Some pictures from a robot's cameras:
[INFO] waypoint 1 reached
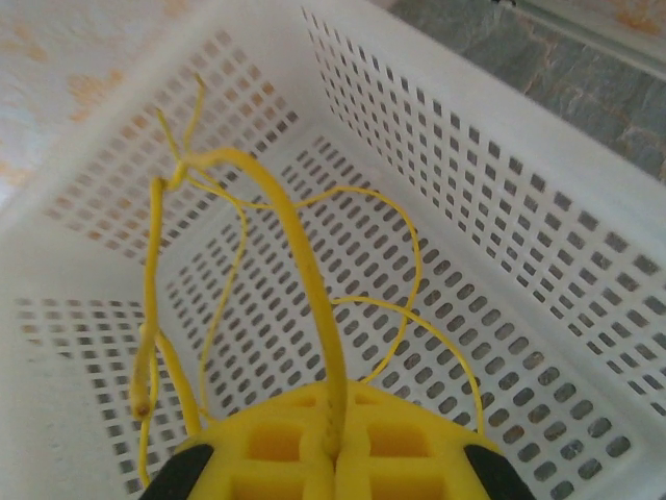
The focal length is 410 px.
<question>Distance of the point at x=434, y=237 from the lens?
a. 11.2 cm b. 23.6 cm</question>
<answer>b.</answer>
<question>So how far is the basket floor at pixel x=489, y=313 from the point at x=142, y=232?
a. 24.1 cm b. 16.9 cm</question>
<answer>a.</answer>
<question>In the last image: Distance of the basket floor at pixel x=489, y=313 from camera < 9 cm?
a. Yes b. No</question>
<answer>b.</answer>
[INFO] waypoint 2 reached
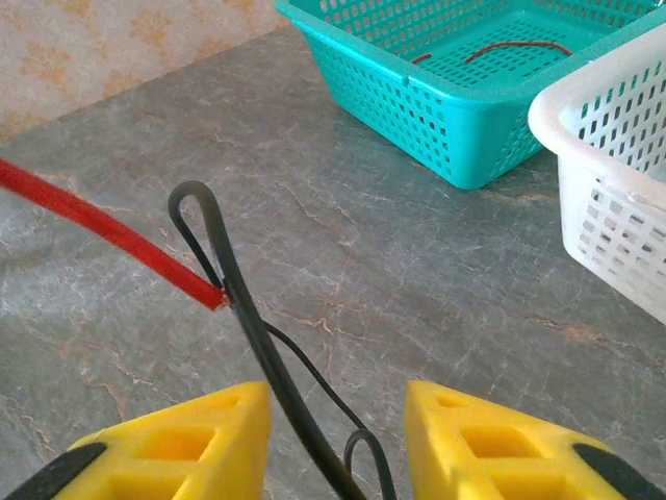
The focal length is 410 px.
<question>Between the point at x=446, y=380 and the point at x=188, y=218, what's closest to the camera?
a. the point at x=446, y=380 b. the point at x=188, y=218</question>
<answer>a.</answer>
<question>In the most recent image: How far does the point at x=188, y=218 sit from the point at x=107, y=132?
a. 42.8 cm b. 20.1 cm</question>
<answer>b.</answer>
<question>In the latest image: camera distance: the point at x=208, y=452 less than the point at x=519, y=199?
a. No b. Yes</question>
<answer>b.</answer>
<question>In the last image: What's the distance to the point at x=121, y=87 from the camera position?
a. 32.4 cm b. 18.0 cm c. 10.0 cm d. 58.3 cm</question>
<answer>d.</answer>
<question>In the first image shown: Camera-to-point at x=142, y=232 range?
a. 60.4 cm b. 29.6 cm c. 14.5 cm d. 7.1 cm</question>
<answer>b.</answer>
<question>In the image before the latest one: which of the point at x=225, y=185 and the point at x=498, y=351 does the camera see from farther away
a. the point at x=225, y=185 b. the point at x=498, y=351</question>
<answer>a.</answer>
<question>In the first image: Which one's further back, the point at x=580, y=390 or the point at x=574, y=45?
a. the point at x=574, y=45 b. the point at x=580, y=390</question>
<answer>a.</answer>
